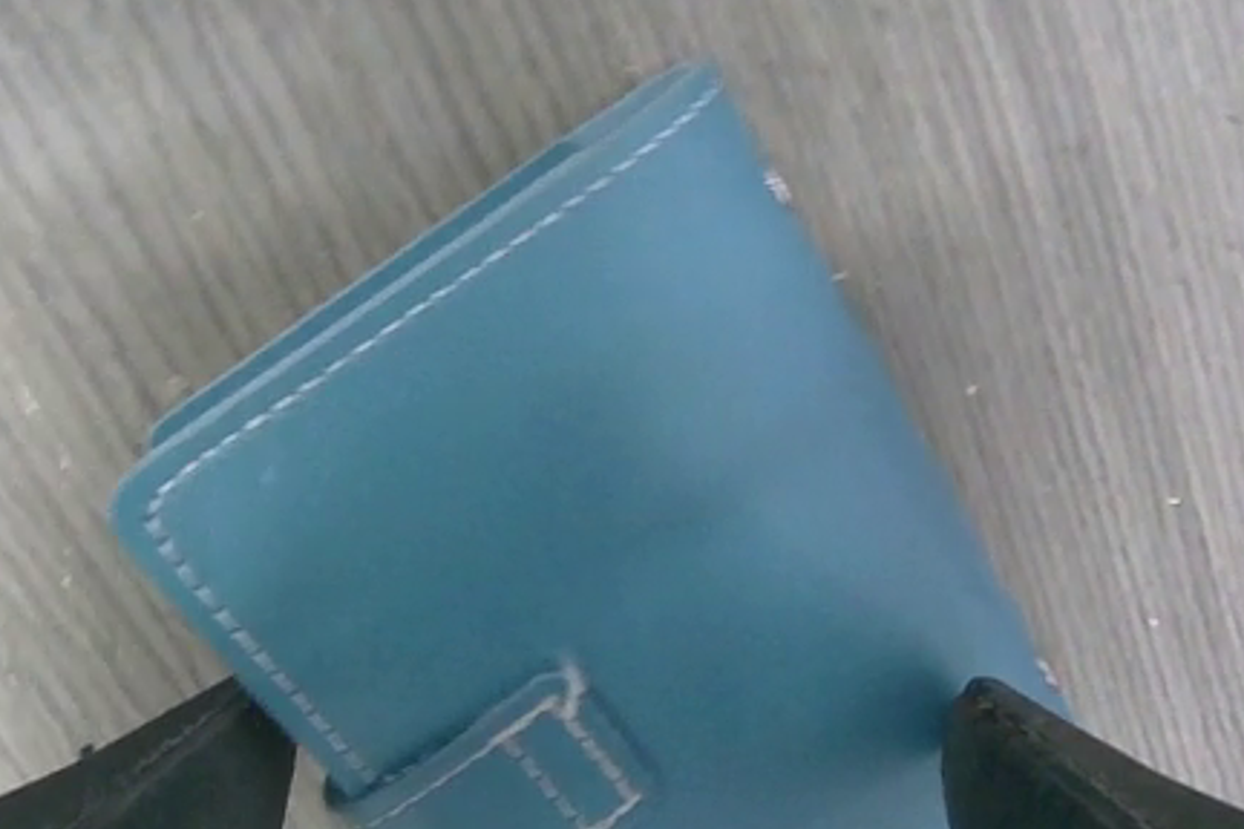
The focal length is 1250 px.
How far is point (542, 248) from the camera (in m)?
0.117
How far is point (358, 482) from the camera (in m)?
0.119
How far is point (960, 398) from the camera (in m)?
0.159
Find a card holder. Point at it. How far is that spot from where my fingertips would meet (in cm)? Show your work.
Where the fingertips would meet: pixel (607, 702), depth: about 14.9 cm
Card holder: pixel (551, 528), depth: about 12.5 cm
Ahead = object depth - fingertip depth = 12.5 - 14.9 = -2.4 cm
Right of the fingertips: about -0.5 cm
Down from the fingertips: about -2.0 cm
Straight-line distance = sqrt(ahead^2 + right^2 + down^2) = sqrt((-2.4)^2 + (-0.5)^2 + (-2.0)^2) = 3.2 cm
